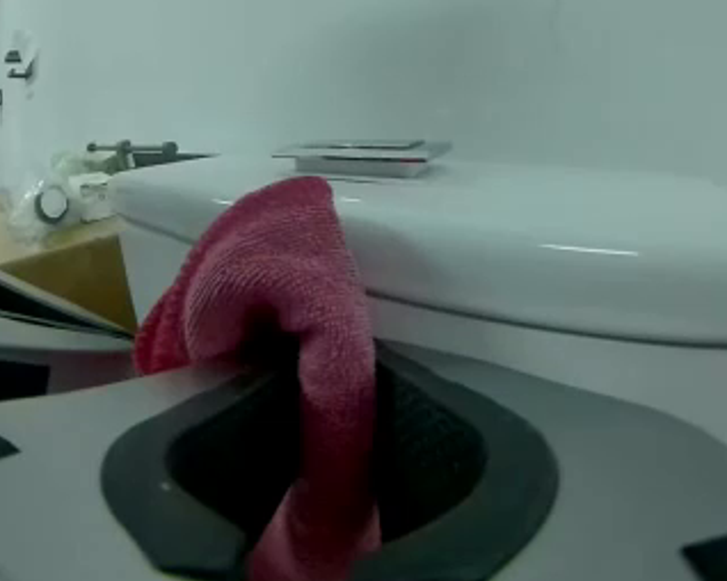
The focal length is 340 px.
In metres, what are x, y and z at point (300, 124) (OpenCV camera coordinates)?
(-0.070, -0.179, 0.343)

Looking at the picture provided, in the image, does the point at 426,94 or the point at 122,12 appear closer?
the point at 426,94

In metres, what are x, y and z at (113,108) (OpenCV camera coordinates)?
(-0.524, -0.338, 0.537)

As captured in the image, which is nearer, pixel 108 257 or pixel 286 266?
pixel 286 266

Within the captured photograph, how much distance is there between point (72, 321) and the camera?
112 mm

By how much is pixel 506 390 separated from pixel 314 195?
7.3 cm

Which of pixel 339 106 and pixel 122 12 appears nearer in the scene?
pixel 339 106

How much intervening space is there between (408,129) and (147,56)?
0.506 metres

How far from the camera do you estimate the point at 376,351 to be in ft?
0.341

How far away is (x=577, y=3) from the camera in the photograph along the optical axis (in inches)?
6.90

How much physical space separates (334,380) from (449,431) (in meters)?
0.032

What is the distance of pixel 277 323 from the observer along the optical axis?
0.329 feet

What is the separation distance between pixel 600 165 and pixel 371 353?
242mm

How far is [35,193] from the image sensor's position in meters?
0.319

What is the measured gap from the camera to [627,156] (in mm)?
211

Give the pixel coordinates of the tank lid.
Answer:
(529, 241)

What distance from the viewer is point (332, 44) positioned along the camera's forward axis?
11.19 inches

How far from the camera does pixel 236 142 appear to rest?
1.313 feet
